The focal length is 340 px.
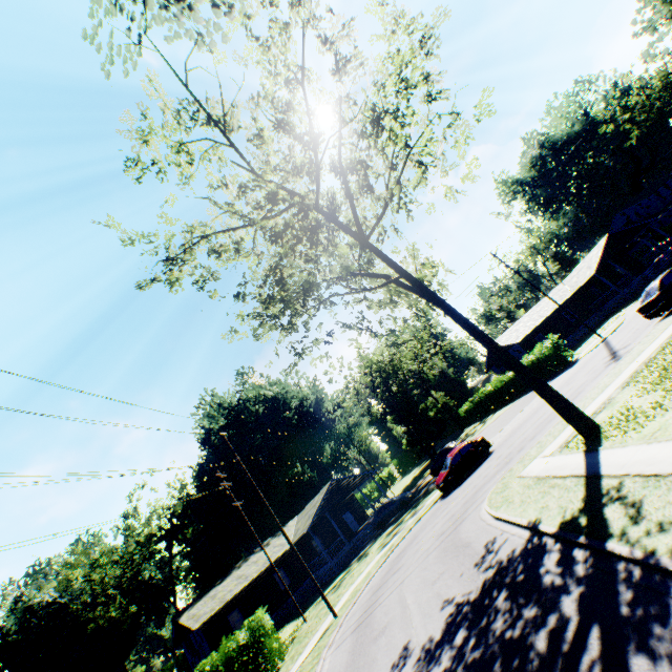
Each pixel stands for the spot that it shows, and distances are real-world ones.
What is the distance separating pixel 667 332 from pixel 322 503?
30.6m

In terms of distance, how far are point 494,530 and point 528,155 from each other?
92.9m

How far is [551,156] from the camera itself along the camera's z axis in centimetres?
7306

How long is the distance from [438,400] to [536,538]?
5737 cm

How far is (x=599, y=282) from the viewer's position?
42938 mm

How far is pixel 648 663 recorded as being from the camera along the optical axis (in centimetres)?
427

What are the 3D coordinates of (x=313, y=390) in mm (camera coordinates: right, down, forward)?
(-4468, 10702, 66500)

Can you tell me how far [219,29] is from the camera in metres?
13.0

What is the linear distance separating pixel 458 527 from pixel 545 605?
891 centimetres

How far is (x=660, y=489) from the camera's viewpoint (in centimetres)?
665

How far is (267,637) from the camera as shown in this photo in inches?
705

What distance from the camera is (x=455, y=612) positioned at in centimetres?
891

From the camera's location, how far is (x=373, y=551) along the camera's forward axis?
25.2 metres

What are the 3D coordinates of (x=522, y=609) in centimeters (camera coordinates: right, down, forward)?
(387, 568, 698)

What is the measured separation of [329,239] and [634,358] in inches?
608

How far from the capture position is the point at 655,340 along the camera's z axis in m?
15.6

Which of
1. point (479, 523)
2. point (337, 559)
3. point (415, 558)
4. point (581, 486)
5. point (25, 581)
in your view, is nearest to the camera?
point (581, 486)

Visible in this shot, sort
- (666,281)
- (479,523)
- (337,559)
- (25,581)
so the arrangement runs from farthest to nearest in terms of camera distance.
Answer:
(25,581) → (337,559) → (666,281) → (479,523)

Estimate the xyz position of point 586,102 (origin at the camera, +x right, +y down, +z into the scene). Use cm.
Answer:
(5199, -4850, 6975)

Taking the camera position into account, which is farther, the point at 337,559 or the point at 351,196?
the point at 337,559

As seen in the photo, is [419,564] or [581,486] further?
[419,564]

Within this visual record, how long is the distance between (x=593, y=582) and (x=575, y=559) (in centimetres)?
101

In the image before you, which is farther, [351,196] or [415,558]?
[415,558]
